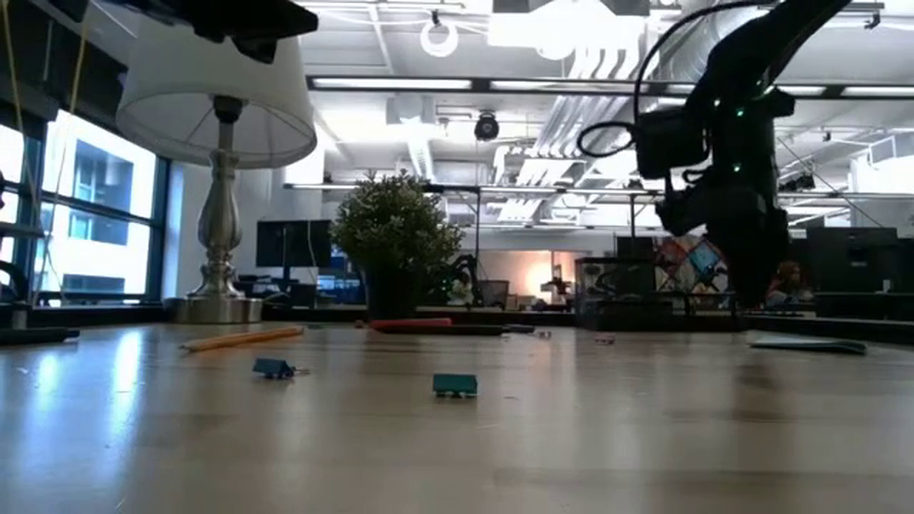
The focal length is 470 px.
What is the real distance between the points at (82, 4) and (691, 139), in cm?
58.4
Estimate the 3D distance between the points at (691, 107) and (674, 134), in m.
0.03
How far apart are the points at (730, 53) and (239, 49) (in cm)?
48.4
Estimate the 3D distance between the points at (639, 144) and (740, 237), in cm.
14.9
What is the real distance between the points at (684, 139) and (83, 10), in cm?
57.9
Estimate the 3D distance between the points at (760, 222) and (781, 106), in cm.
13.3
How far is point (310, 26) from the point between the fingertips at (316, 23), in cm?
0.7
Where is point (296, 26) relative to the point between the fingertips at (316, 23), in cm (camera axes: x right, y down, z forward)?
-1.4, 0.5, -0.6
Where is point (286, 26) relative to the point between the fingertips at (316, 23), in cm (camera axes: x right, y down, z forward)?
-2.2, 0.6, -0.8
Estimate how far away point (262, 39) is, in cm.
39.7
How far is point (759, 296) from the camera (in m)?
0.47
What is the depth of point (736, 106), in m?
0.48
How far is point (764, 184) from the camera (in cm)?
45.6
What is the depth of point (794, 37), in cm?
45.6
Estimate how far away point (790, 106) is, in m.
0.47
